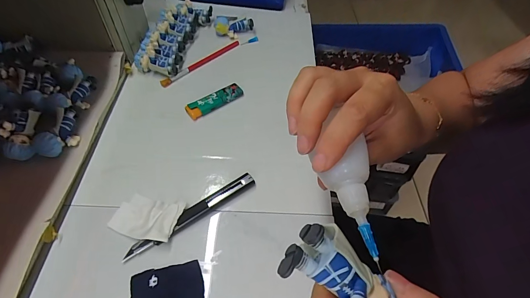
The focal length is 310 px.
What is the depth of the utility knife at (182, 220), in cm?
31.4
